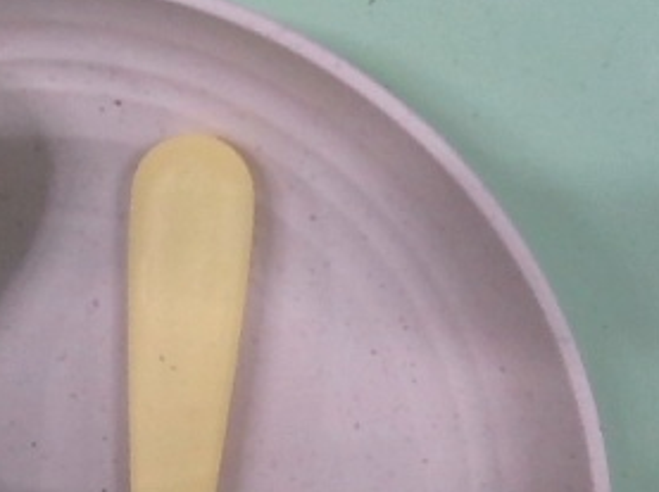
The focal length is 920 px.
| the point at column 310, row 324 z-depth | 6.7 inches |
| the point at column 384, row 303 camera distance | 6.7 inches |
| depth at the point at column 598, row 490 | 6.1 inches |
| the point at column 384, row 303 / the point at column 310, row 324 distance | 0.6 inches |
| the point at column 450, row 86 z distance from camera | 6.8 inches |
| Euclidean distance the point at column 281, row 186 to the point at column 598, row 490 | 2.9 inches |
